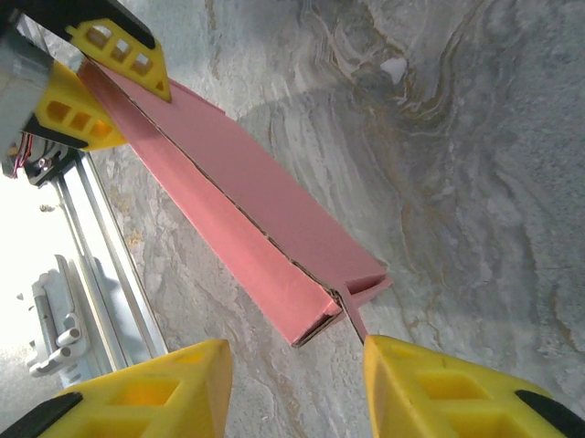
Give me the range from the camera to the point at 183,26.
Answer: It's about 0.364 m away.
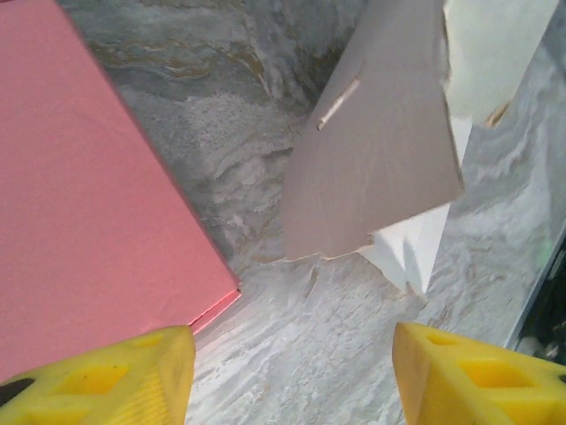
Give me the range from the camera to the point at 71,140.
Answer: It's about 0.176 m away.
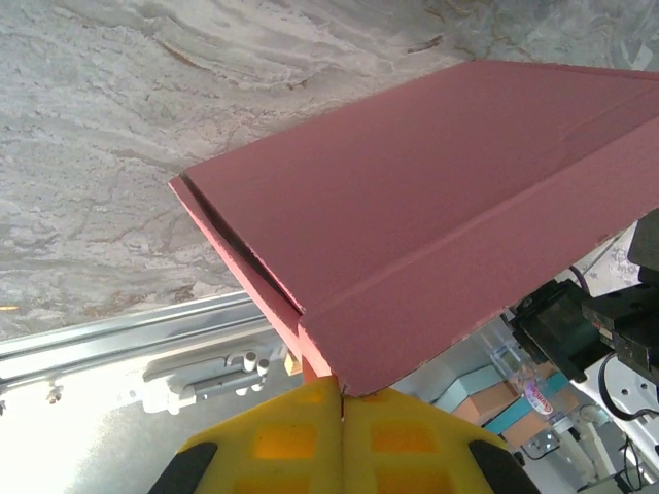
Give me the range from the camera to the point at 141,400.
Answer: It's about 0.376 m away.
